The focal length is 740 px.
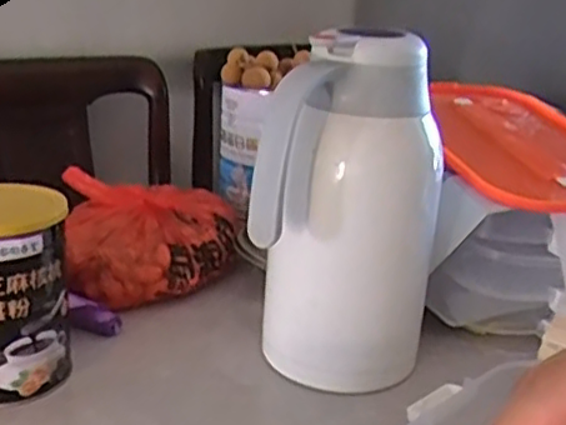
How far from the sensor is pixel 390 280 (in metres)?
0.57

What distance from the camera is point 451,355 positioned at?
65.3cm

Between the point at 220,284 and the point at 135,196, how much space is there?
124mm

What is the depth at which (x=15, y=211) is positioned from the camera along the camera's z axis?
54.8 cm

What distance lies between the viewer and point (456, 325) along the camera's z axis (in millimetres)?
681

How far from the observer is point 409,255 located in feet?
1.89

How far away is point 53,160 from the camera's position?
3.741 feet

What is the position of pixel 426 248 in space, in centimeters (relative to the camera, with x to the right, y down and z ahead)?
(11.6, 2.9, 59.2)

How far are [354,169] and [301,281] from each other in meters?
0.10

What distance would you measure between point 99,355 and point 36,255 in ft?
0.46

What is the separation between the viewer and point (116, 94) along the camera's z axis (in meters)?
1.20

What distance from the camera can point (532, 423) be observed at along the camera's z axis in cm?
18.5

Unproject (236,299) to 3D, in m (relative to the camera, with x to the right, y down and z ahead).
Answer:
(-0.045, 0.085, 0.723)

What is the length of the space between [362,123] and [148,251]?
0.27m

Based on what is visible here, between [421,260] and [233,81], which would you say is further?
[233,81]

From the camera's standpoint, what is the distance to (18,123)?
43.38 inches

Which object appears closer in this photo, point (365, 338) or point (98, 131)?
point (365, 338)

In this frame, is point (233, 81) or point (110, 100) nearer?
point (233, 81)

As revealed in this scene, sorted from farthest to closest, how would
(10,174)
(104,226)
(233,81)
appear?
(10,174) > (233,81) > (104,226)

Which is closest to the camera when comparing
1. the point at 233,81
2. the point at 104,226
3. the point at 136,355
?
the point at 136,355

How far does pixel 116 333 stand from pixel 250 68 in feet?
1.11

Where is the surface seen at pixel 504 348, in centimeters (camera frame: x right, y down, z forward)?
(20.2, 12.4, 67.0)

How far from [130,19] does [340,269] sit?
1.11m
